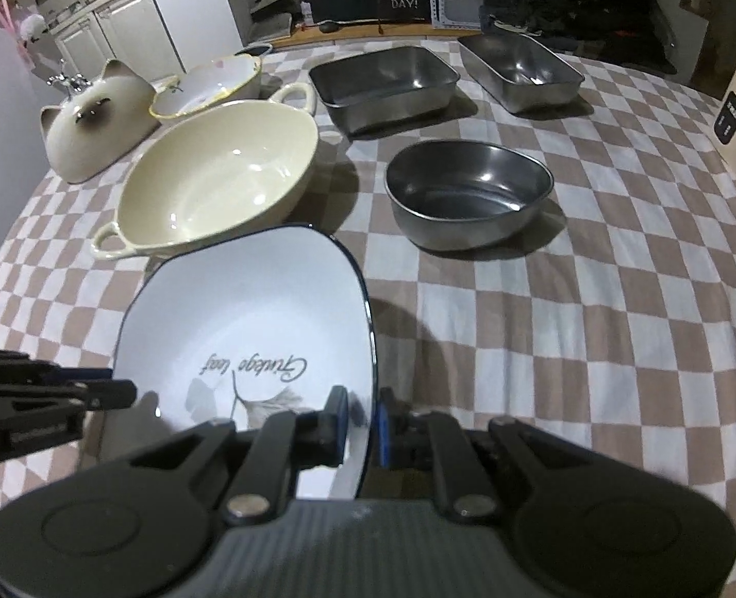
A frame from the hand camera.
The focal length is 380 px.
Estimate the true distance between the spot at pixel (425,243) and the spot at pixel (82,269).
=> 12.9 in
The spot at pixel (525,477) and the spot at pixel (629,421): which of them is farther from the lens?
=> The spot at pixel (629,421)
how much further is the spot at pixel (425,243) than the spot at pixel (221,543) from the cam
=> 8.2 in
